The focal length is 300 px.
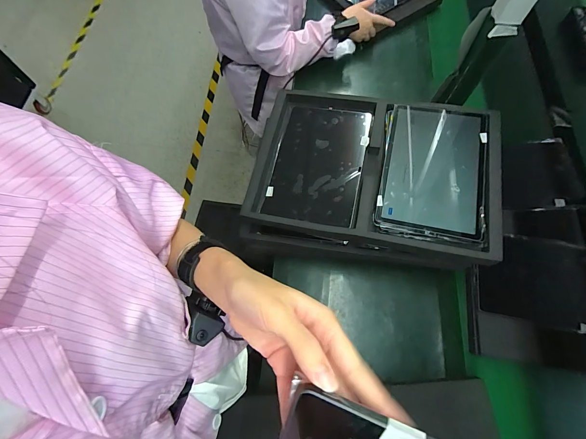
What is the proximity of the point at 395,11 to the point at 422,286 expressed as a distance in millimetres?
851

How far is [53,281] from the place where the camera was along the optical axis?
0.185 metres

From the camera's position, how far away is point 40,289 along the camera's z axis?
17.9cm

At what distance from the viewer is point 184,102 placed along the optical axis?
1951 millimetres

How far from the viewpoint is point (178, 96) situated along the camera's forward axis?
78.19 inches

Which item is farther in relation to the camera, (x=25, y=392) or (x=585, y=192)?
(x=585, y=192)

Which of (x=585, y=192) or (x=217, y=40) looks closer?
(x=585, y=192)

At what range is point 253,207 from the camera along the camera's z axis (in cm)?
53.5

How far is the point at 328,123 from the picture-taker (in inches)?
23.74

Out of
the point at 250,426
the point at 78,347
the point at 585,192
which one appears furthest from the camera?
the point at 585,192

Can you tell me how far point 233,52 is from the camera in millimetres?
958

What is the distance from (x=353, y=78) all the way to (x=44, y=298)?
2.966 feet

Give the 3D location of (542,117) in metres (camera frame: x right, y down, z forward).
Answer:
(0.691, -0.282, 0.817)

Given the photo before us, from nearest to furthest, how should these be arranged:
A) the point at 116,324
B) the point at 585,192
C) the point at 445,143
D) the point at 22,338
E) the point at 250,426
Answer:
1. the point at 22,338
2. the point at 116,324
3. the point at 250,426
4. the point at 585,192
5. the point at 445,143

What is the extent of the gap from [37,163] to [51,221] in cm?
3.9

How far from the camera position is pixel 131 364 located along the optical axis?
229 mm

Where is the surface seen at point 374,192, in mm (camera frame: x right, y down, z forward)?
(144, -48, 525)

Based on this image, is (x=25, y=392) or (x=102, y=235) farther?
(x=102, y=235)

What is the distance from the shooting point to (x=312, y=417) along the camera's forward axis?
689mm

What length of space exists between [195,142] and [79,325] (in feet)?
5.704

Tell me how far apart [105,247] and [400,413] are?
0.232m

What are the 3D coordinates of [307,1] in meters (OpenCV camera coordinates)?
(0.049, -0.733, 0.992)

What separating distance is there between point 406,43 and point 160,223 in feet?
3.082
